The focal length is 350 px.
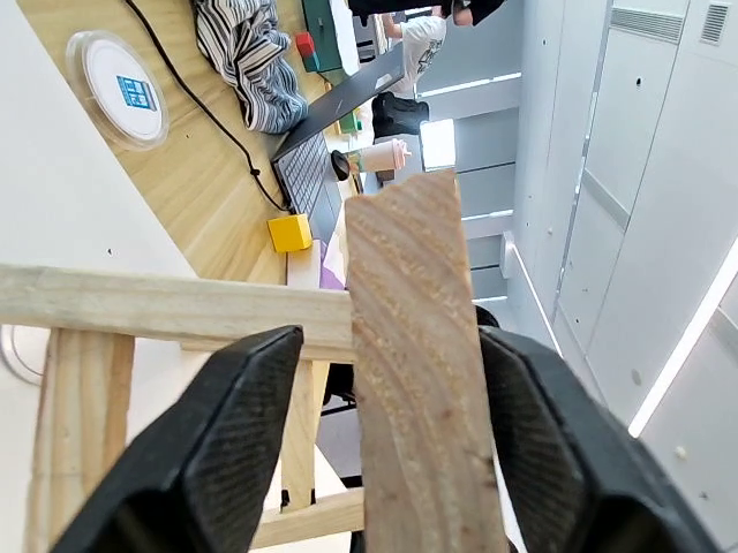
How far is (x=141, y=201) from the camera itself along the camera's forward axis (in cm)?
29.8

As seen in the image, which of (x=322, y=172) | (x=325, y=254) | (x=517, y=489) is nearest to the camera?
(x=517, y=489)

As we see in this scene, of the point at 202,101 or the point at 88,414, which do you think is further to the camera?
the point at 202,101

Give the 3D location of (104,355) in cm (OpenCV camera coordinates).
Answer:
(-9.9, 1.8, 12.6)

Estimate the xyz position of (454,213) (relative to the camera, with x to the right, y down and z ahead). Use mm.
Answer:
(20, -24, 93)

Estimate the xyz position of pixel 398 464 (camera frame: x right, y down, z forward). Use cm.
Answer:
(0.4, 3.6, 7.9)

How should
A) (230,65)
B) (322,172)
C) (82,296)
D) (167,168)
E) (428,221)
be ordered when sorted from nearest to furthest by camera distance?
(428,221) → (82,296) → (167,168) → (230,65) → (322,172)

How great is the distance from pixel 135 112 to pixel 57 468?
327 millimetres

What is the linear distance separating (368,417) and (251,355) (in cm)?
3.0

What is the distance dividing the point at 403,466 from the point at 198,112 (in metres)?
0.495

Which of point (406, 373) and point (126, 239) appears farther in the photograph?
point (126, 239)

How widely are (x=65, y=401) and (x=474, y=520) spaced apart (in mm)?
142

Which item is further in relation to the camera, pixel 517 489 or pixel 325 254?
pixel 325 254

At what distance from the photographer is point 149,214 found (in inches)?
11.98

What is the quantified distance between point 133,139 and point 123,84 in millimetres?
47

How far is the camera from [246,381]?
2.74 inches

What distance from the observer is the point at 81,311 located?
0.120m

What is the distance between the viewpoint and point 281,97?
0.607 m

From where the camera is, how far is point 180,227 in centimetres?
36.6

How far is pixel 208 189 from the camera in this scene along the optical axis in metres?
0.422

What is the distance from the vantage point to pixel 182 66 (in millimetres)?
403

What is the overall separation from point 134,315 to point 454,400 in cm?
11.1

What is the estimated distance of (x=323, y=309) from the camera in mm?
123
